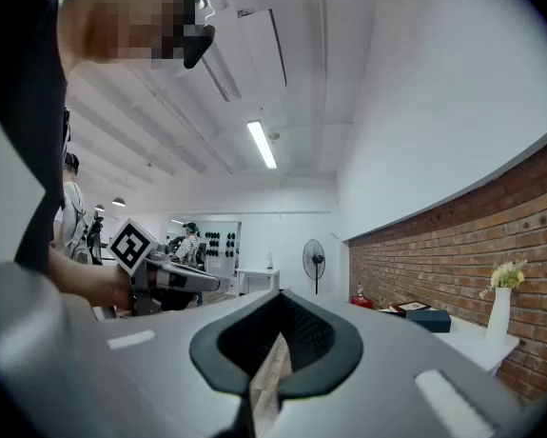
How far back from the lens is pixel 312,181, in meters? About 3.649 m.
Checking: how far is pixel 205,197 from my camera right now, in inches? The depth is 175.8 in.
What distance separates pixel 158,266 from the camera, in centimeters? It's about 18.8 cm away.
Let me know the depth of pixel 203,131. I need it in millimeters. I'd estimate 2714 mm.
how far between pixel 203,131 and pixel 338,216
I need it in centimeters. Somewhere around 368.3 cm.
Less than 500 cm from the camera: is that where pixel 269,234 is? yes
